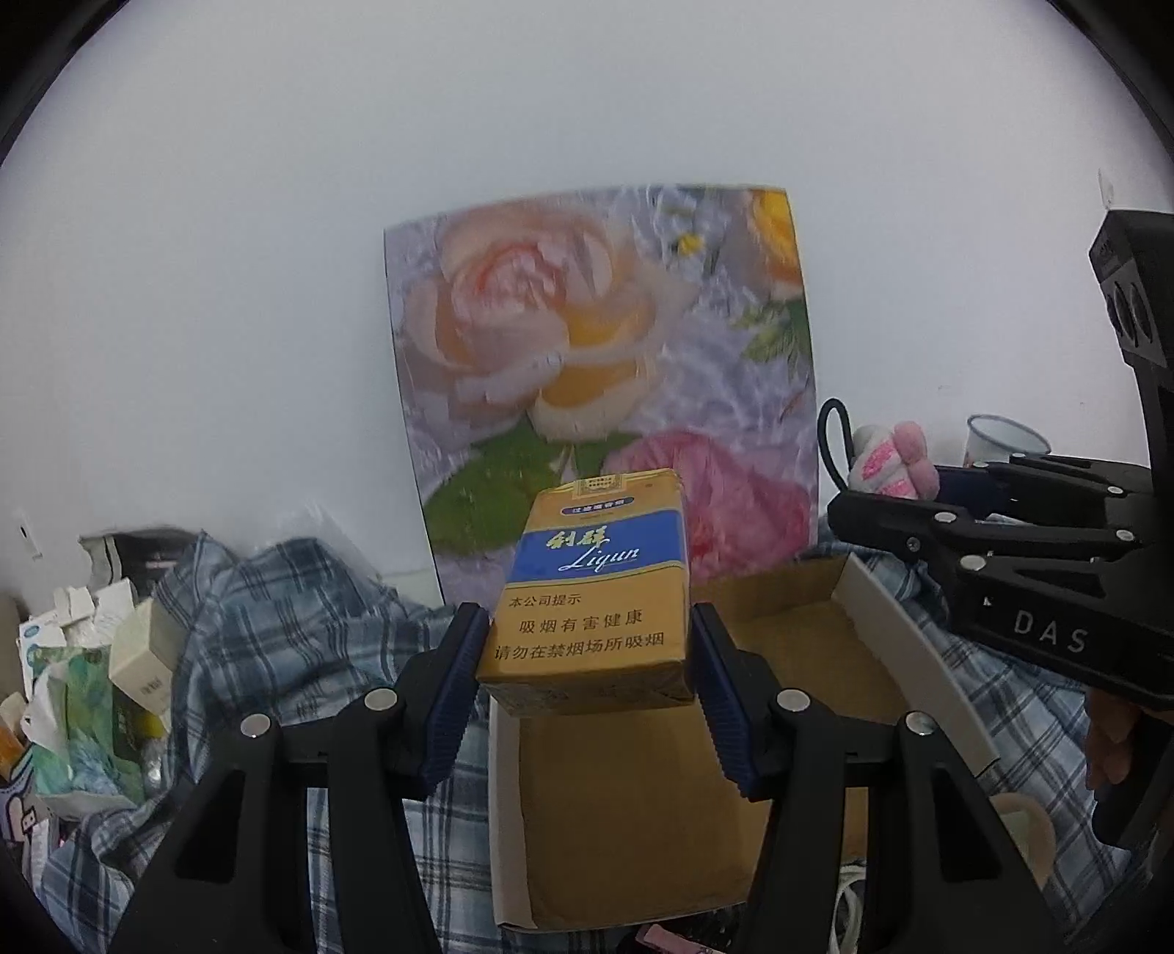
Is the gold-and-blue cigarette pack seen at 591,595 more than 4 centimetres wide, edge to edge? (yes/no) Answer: yes
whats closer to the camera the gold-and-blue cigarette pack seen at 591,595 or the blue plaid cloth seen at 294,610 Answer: gold-and-blue cigarette pack
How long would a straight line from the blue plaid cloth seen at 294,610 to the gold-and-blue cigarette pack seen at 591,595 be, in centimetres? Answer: 28
